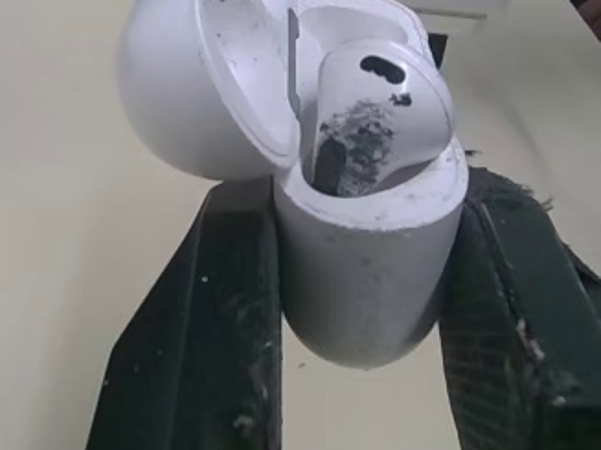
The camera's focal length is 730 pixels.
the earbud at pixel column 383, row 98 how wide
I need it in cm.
1.4
